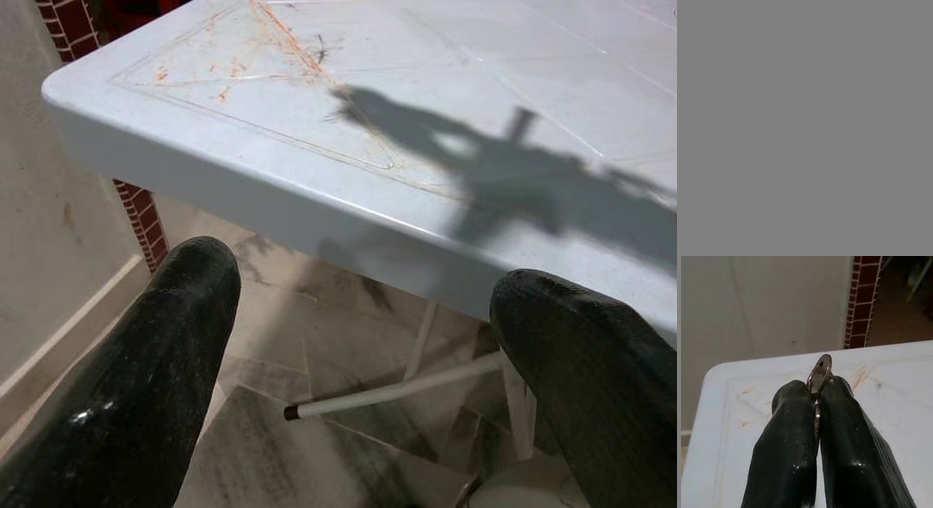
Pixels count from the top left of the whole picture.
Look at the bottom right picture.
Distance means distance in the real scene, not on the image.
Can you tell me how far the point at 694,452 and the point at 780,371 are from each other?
11.5cm

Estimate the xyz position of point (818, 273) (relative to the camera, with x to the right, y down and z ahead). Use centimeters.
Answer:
(2.7, -27.0, 58.7)

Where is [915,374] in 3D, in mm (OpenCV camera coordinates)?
(112, -8, 252)

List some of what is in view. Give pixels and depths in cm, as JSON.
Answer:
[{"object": "key", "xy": [819, 371], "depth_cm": 10.0}]

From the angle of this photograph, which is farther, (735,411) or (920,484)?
(735,411)

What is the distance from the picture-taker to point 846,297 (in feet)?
2.060

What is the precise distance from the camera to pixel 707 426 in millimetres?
211

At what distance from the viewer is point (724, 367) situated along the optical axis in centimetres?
26.6

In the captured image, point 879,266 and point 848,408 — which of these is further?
point 879,266

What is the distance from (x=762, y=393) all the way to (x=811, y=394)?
6.15 inches

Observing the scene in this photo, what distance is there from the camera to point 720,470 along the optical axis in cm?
18.3

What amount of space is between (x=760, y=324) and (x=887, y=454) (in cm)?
65.4

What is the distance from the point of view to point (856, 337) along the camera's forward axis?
69.8 centimetres

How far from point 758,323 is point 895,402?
528 millimetres

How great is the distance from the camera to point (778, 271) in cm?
57.5

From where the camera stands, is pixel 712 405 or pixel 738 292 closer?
pixel 712 405

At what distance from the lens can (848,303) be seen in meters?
0.631

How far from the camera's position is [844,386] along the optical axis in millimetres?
88
